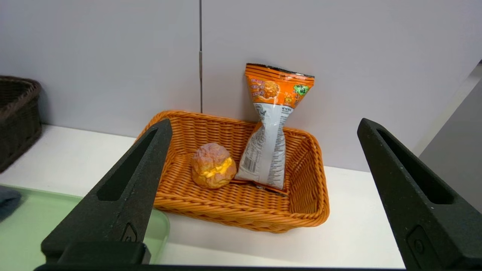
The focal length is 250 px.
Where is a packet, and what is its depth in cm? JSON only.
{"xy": [278, 86], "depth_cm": 37.1}
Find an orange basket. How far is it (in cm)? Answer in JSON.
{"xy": [196, 132], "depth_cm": 46.3}
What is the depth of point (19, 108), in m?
0.401
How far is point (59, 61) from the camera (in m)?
0.423
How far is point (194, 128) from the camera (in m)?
0.460
